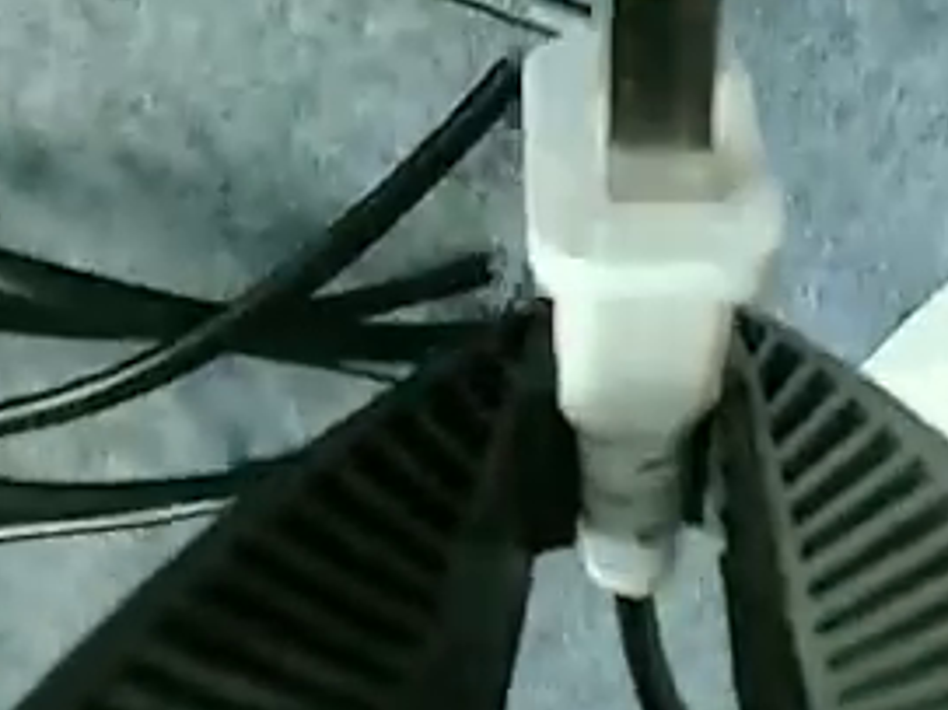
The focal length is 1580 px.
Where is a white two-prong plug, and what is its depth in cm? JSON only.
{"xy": [648, 215], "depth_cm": 10.1}
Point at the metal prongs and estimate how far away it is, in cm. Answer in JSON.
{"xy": [659, 8], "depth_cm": 9.0}
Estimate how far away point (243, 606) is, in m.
0.09
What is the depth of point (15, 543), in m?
0.24
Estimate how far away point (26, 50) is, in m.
0.21
